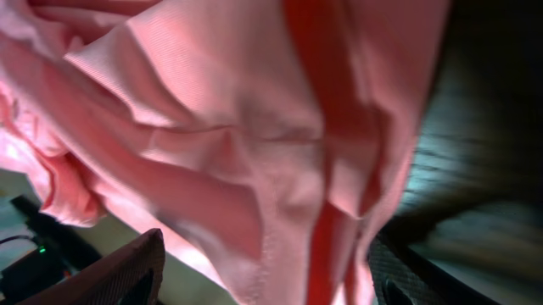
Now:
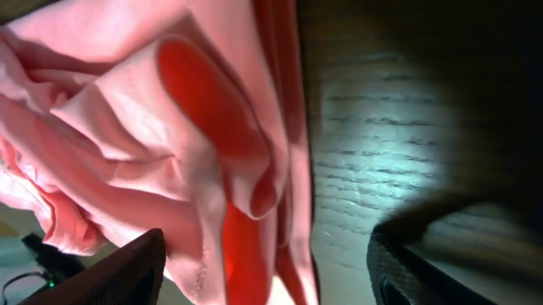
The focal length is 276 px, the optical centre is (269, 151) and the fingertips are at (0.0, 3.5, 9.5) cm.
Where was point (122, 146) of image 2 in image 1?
[160, 109]
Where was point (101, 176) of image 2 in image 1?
[130, 145]
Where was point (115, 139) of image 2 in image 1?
[151, 99]
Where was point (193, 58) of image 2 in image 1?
out of view
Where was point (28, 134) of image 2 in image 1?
[34, 84]
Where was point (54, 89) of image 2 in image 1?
[66, 31]
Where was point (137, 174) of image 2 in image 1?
[179, 147]
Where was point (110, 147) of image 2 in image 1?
[144, 109]
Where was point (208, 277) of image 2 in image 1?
[272, 283]
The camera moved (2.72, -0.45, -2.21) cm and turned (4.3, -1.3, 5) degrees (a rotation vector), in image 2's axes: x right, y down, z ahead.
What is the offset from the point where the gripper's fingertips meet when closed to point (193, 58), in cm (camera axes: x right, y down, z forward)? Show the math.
In image 1: out of view, so can't triangulate
Depth ≈ 7.5 cm
Right of the camera = (x − centre x) × depth ÷ focal length = (193 − 269) × 7.5 ÷ 276 = -2.1 cm
Down from the camera = (y − centre y) × depth ÷ focal length = (58 − 151) × 7.5 ÷ 276 = -2.5 cm
From the fingertips = (right, down, depth) − fingertips = (-2.1, -2.5, 7.5) − (0.0, 3.5, 9.5) = (-2.1, -6.0, -2.0) cm
Between the fingers? no
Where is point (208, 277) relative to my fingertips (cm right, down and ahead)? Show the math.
In image 1: (272, 283)
Lens distortion: small
Without the rotation = (272, 283) rotated by (-4.3, 1.3, -5) degrees = (291, 308)
Disparity in x = 291 − 208 = 83 px
Pixels from centre = 291 − 269 = 22 px
Depth = (focal length × move right − pixels from centre × move ahead) ÷ disparity = (276 × 2.72 − 22 × (-2.21)) ÷ 83 = (750.72 − (-48.62)) ÷ 83 = 799.34 ÷ 83 = 9.6 cm
Right of the camera = (x − centre x) × depth ÷ focal length = (208 − 269) × 9.6 ÷ 276 = -2.1 cm
Down from the camera = (y − centre y) × depth ÷ focal length = (277 − 151) × 9.6 ÷ 276 = 4.4 cm
From the fingertips = (right, down, depth) − fingertips = (-2.1, 4.4, 9.6) − (0.0, 3.5, 9.5) = (-2.1, 0.9, 0.1) cm
Between the fingers? maybe
